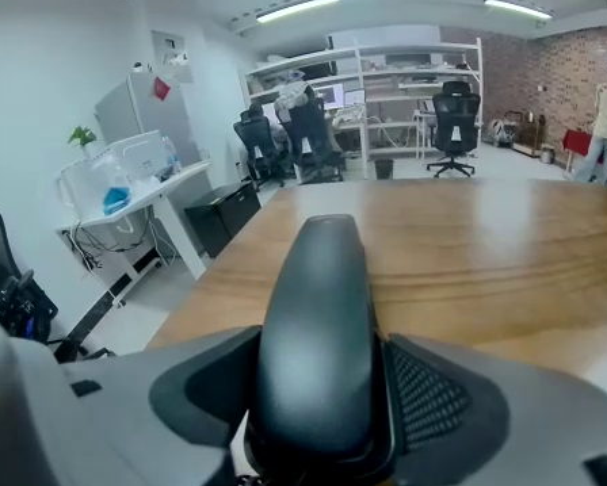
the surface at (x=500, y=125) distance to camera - 2404 mm
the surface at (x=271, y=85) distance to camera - 3098 mm
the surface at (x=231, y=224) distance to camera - 1244 mm
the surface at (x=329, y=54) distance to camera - 2227 mm
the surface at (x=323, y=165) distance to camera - 2003 mm
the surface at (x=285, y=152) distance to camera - 2673 mm
